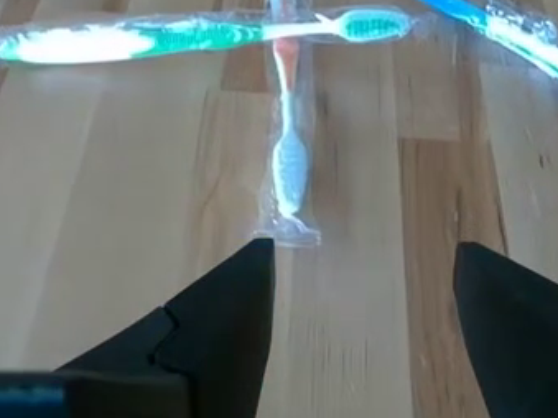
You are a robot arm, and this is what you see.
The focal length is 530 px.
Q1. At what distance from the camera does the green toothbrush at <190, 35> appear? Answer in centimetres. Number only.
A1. 24.1

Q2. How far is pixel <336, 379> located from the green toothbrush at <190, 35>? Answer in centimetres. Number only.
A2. 16.0

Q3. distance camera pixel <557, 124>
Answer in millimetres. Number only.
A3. 247

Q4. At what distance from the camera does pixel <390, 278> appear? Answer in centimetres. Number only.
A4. 21.0

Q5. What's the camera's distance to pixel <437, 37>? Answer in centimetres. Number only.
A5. 27.1

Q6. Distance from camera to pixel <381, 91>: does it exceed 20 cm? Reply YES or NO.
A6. YES.

